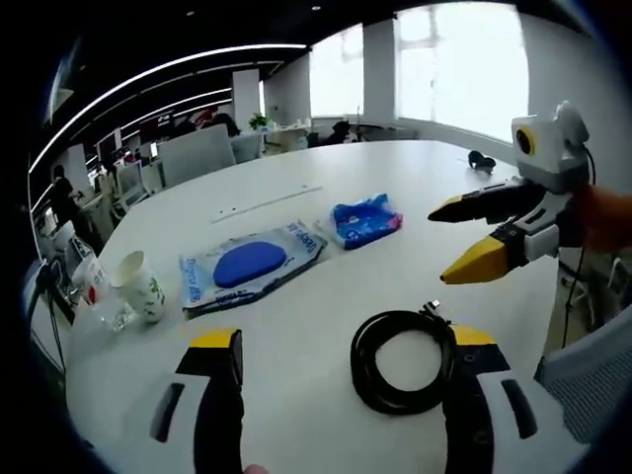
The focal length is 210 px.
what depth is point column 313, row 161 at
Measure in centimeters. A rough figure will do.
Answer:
About 79 centimeters.
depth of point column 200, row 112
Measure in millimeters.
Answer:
It's roughly 4036 millimeters from the lens.
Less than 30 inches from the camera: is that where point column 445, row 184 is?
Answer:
Yes.
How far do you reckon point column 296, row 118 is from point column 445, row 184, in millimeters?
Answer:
Looks like 4801 millimeters.
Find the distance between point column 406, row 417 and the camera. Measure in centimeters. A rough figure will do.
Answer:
Approximately 12 centimeters.
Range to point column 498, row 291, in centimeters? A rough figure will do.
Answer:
Somewhere near 22 centimeters.
